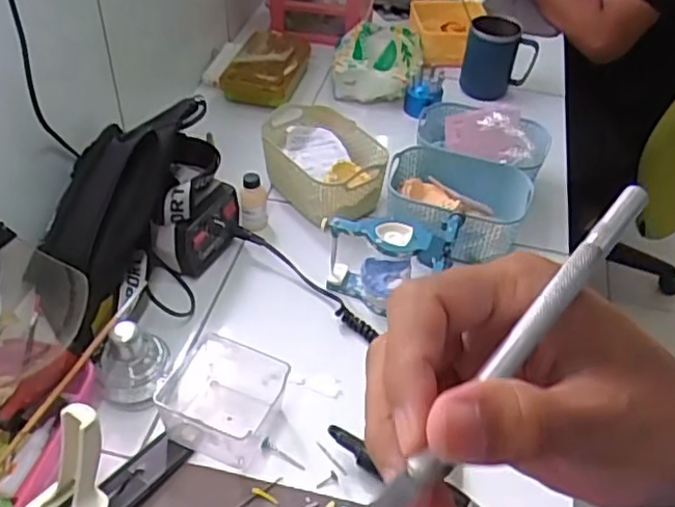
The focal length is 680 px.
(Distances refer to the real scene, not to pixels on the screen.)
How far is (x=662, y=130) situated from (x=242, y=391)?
1.060 metres

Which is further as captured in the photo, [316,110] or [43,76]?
[43,76]

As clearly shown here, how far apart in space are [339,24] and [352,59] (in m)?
0.203

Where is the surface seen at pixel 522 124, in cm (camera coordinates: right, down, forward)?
(24.5, -17.1, 89.9)

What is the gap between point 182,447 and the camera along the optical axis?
0.627 meters

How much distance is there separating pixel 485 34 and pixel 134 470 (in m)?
0.800

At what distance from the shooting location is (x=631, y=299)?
187.9cm

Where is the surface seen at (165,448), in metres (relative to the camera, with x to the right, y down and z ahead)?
(-0.160, 0.182, 0.627)

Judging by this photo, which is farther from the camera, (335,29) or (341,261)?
(335,29)

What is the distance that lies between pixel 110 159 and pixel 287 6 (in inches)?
26.58

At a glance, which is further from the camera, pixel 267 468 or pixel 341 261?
pixel 341 261

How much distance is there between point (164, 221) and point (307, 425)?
0.891ft

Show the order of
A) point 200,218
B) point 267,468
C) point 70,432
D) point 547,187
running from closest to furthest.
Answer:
point 70,432
point 267,468
point 200,218
point 547,187

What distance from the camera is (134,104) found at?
110.3cm

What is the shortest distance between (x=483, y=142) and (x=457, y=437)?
768 mm

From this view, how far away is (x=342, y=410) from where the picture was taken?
26.29 inches

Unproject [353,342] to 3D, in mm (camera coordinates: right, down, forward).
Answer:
(18, 97, 738)

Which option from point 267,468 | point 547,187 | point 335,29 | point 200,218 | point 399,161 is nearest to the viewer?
point 267,468

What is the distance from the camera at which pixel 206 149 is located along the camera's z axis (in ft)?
2.605

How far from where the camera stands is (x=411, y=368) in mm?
181

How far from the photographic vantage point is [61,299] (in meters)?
0.621

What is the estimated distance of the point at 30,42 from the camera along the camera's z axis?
3.359 ft

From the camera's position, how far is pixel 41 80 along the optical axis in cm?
108.7
